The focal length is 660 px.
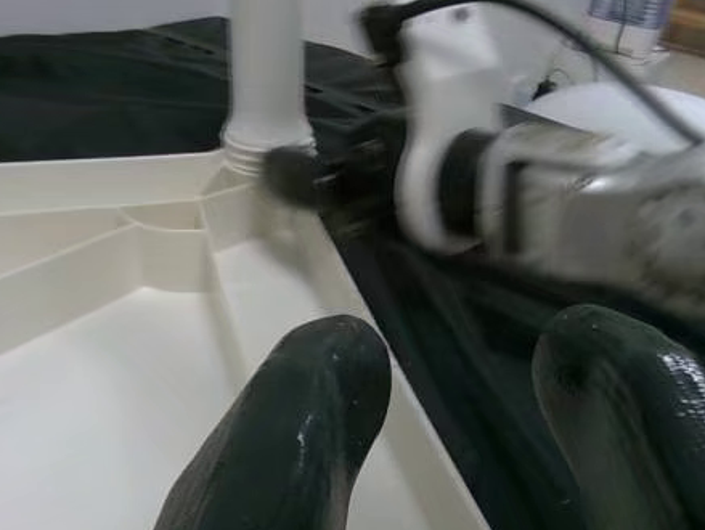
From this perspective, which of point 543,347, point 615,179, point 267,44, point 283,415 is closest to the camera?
point 283,415

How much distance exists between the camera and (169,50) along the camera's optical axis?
0.649 meters

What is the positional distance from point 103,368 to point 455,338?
0.152 m

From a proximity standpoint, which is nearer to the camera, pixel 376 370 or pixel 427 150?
pixel 376 370

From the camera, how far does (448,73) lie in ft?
0.891

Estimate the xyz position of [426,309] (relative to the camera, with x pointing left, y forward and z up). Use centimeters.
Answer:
(-3.7, 31.6, -2.2)

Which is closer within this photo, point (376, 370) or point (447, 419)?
point (376, 370)

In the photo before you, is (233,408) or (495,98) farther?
(495,98)

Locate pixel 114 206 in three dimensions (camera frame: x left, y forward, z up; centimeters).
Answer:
(11.4, 32.3, 2.8)

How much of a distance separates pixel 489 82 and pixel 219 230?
0.151m

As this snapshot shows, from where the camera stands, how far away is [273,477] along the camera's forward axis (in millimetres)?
61

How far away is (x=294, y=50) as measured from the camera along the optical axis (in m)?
0.327

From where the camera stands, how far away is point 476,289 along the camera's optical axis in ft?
1.093

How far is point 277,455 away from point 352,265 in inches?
11.09

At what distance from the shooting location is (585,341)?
8.3cm

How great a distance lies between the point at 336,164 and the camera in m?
0.314

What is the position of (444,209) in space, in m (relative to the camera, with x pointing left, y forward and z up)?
(-0.040, 0.280, 0.024)

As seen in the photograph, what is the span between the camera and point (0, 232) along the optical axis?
297mm

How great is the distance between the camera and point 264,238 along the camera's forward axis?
1.147ft

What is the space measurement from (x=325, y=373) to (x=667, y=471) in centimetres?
3.9

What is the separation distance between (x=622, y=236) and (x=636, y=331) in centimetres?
16.5

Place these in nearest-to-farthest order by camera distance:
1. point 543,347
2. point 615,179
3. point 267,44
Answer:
point 543,347 → point 615,179 → point 267,44

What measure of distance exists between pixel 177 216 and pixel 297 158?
0.066 meters
